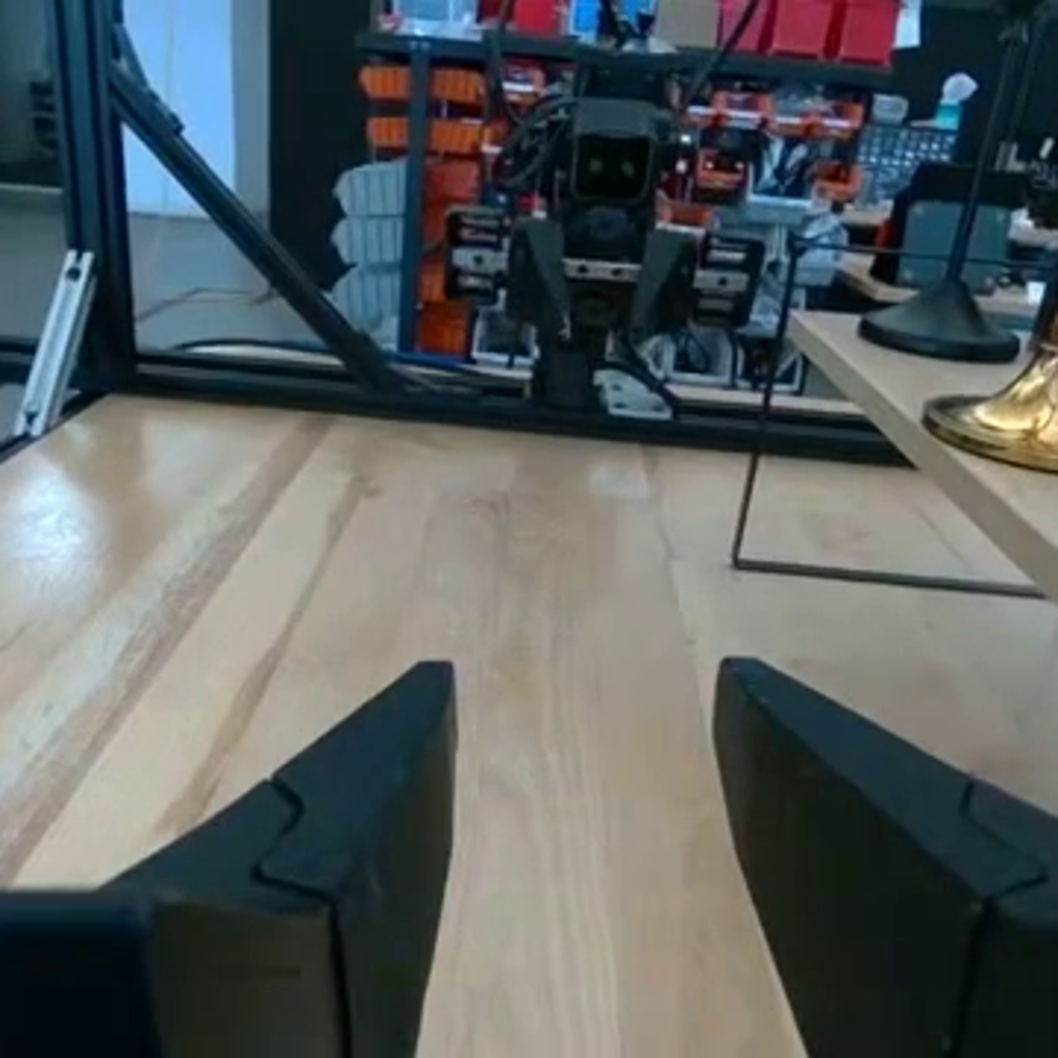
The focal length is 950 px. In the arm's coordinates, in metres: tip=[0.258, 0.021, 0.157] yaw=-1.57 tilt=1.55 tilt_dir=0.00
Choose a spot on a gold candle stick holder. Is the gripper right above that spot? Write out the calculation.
Gold candle stick holder: at (1033, 427)
Where the gripper would land: below the image
Offset right in the image ~ 0.152 m
Offset up in the image ~ 0.181 m
Image right, in the arm's axes = (cos(yaw), sin(yaw)) = (cos(-1.57), sin(-1.57)) = (0.001, -1.000)
Image up, in the arm's axes = (-sin(yaw), cos(yaw)) = (1.000, 0.001)
Move = offset right * image right + offset up * image up = 0.152 * (0.001, -1.000) + 0.181 * (1.000, 0.001) = (0.181, -0.152) m
Goal = tip + move = (0.258, 0.021) + (0.181, -0.152) = (0.439, -0.131) m
Distance to move = sqrt(0.181**2 + (-0.152)**2) = 0.236 m
Lined up (within 0.02 m)? 0.236 >= 0.02, so no
